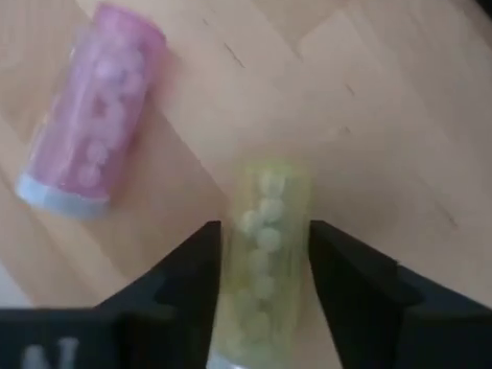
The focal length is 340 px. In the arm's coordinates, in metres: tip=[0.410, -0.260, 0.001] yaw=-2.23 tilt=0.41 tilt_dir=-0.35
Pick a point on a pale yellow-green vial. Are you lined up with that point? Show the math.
Pale yellow-green vial: at (263, 253)
Where the gripper would land: (265, 237)
Offset right in the image ≈ 0.000 m
Offset up in the image ≈ -0.003 m
Image right, in the arm's axes = (cos(yaw), sin(yaw)) = (cos(-2.23), sin(-2.23)) = (-0.612, -0.790)
Image up, in the arm's axes = (-sin(yaw), cos(yaw)) = (0.790, -0.612)
Move = offset right * image right + offset up * image up = 0.000 * (-0.612, -0.790) + (-0.003) * (0.790, -0.612) = (-0.002, 0.002) m
New position = tip + move = (0.410, -0.260) + (-0.002, 0.002) = (0.408, -0.258) m
Distance to move = sqrt((-0.002)^2 + 0.002^2) = 0.003 m
Lined up (within 0.02 m)? 0.003 < 0.02, so yes
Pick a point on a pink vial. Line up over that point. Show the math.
Pink vial: at (93, 124)
Where the gripper would land: (265, 237)
Offset right in the image ≈ -0.046 m
Offset up in the image ≈ 0.033 m
Image right, in the arm's axes = (cos(yaw), sin(yaw)) = (cos(-2.23), sin(-2.23)) = (-0.612, -0.790)
Image up, in the arm's axes = (-sin(yaw), cos(yaw)) = (0.790, -0.612)
Move = offset right * image right + offset up * image up = -0.046 * (-0.612, -0.790) + 0.033 * (0.790, -0.612) = (0.054, 0.016) m
New position = tip + move = (0.410, -0.260) + (0.054, 0.016) = (0.464, -0.244) m
Distance to move = sqrt(0.054^2 + 0.016^2) = 0.056 m
Lined up before the move (within 0.02 m)? 0.056 >= 0.02, so no
